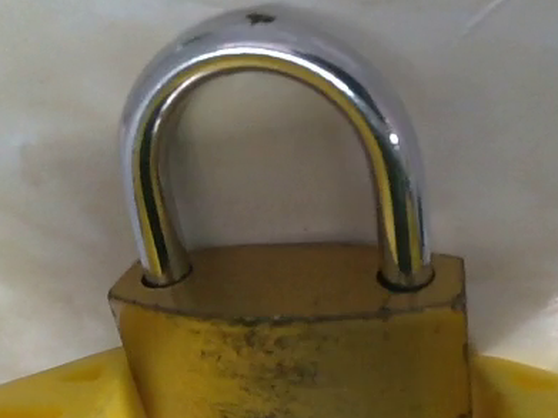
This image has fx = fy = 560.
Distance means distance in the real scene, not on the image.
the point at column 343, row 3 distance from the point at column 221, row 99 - 2.0 cm
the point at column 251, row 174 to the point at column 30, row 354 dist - 6.2 cm
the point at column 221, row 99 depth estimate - 7.1 cm
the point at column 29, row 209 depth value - 8.7 cm
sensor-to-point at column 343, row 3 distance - 6.2 cm
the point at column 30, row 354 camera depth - 10.8 cm
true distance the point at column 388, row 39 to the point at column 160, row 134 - 3.0 cm
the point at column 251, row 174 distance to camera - 7.7 cm
